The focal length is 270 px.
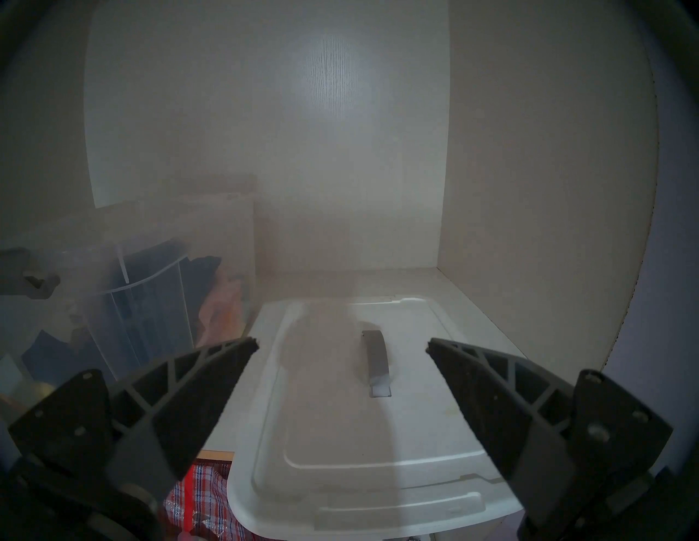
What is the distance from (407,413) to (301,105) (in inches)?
25.15

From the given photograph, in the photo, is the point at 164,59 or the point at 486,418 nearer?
the point at 486,418

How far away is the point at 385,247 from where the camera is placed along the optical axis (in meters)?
0.712

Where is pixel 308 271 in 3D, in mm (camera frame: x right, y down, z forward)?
(-100, 12, 716)

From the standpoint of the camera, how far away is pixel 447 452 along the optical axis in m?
0.228

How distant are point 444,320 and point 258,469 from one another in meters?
0.355

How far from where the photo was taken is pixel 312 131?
60.5 cm

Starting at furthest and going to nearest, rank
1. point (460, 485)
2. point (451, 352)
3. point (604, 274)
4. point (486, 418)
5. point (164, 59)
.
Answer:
point (164, 59)
point (604, 274)
point (460, 485)
point (451, 352)
point (486, 418)

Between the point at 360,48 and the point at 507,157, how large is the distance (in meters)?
0.418

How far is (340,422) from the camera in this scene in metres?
0.270

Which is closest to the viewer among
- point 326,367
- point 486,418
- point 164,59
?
point 486,418

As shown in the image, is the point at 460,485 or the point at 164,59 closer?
the point at 460,485

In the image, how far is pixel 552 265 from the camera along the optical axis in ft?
1.041

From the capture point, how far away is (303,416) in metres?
0.277

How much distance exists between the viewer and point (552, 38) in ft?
0.807

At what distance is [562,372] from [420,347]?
0.621 ft

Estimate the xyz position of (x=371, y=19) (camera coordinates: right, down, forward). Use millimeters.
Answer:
(60, -564, 518)

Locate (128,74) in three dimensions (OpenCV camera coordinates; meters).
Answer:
(-0.548, -0.487, 0.520)

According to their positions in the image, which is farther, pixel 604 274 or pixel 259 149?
pixel 259 149

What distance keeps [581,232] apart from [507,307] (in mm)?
188

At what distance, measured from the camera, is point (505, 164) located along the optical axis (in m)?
0.407

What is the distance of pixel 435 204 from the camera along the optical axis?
0.677 m

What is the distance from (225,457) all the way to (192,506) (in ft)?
2.564
